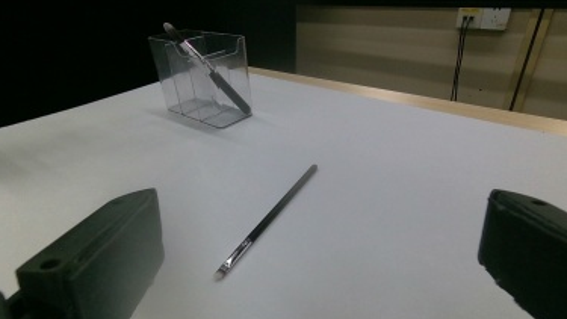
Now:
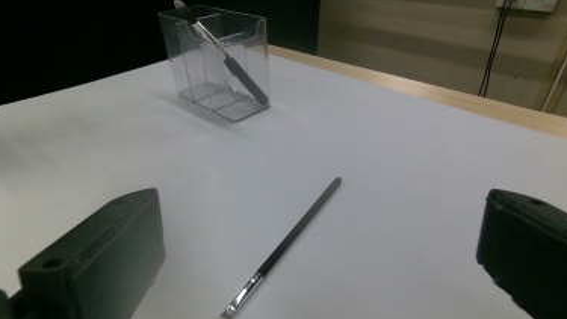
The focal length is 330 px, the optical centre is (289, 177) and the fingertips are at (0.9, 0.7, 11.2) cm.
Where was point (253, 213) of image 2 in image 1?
[240, 197]
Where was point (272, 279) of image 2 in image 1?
[260, 245]
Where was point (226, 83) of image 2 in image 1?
[212, 99]
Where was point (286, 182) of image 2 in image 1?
[268, 172]
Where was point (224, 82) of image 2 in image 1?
[211, 97]
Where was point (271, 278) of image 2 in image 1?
[259, 244]
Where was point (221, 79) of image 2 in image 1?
[208, 95]
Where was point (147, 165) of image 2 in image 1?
[142, 168]
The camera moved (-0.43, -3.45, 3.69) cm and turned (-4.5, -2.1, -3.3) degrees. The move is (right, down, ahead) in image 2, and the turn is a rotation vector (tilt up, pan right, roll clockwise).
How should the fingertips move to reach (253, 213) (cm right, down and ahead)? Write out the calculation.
Same point in image 1: (240, 197)
Lens distortion: small
Corrected for the turn = (240, 197) rotated by (4.5, 2.1, 3.3) degrees = (252, 169)
Parallax in y = 169 - 213 = -44 px
Pixels from centre = 169 - 177 = -8 px
Depth = (focal length * move down - pixels from centre * move ahead) / parallax = (330 * (-3.45) - (-8) * 3.69) / (-44) = (-1138.5 - (-29.52)) / (-44) = -1108.98 / (-44) = 25.2 cm
Right of the camera = (x - centre x) * depth / focal length = (253 - 289) * 25.2 / 330 = -2.7 cm
Down from the camera = (y - centre y) * depth / focal length = (213 - 177) * 25.2 / 330 = 2.7 cm
Offset = (right, down, depth) - fingertips = (-2.7, 2.7, 25.2) - (0.9, 0.7, 11.2) = (-3.6, 2.0, 14.0) cm
Between the fingers? no
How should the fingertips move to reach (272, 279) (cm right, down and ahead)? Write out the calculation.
Same point in image 1: (260, 245)
Lens distortion: small
Corrected for the turn = (260, 245) rotated by (4.5, 2.1, 3.3) degrees = (269, 217)
Parallax in y = 217 - 279 = -62 px
Pixels from centre = 217 - 177 = 40 px
Depth = (focal length * move down - pixels from centre * move ahead) / parallax = (330 * (-3.45) - 40 * 3.69) / (-62) = (-1138.5 - 147.6) / (-62) = -1286.1 / (-62) = 20.7 cm
Right of the camera = (x - centre x) * depth / focal length = (272 - 289) * 20.7 / 330 = -1.1 cm
Down from the camera = (y - centre y) * depth / focal length = (279 - 177) * 20.7 / 330 = 6.4 cm
Offset = (right, down, depth) - fingertips = (-1.1, 6.4, 20.7) - (0.9, 0.7, 11.2) = (-2.0, 5.7, 9.5) cm
Between the fingers? no
